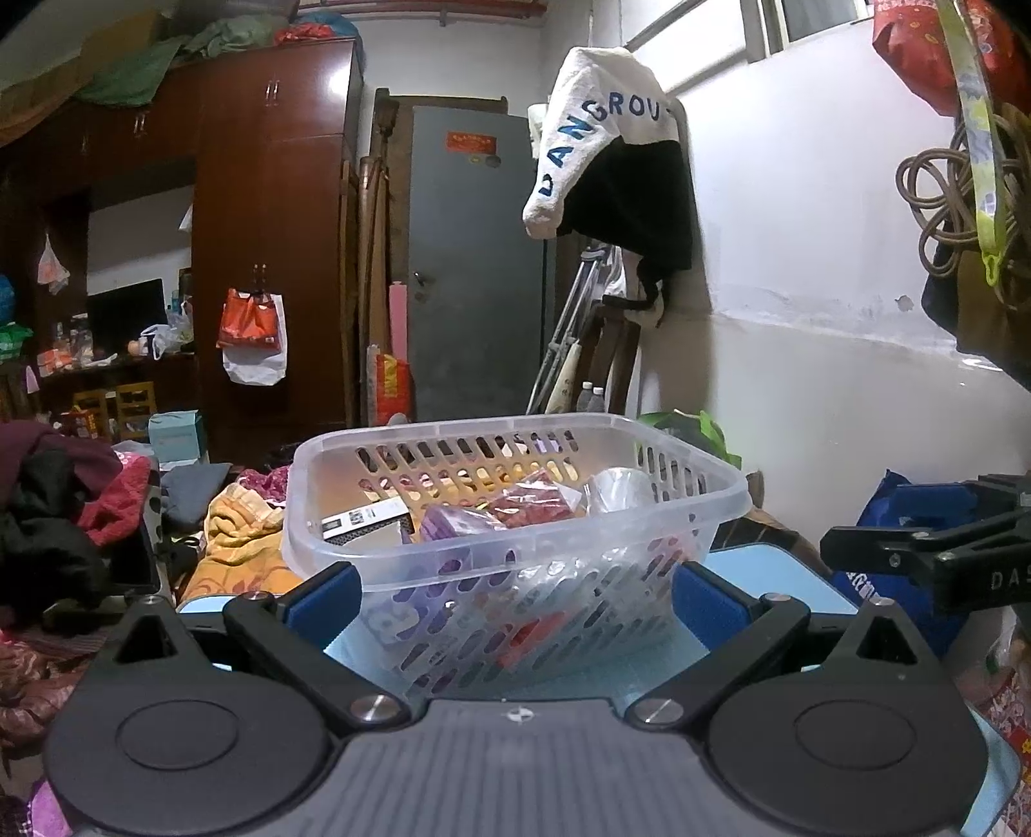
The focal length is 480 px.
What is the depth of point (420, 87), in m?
2.167
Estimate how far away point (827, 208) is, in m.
0.708
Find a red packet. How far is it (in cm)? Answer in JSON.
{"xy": [535, 503], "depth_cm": 31.3}
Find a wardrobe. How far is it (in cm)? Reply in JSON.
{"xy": [271, 226], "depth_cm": 184.4}
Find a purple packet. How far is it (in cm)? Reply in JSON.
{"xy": [452, 522], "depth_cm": 25.8}
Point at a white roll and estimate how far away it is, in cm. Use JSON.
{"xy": [619, 490], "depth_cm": 31.0}
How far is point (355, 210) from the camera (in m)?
2.170
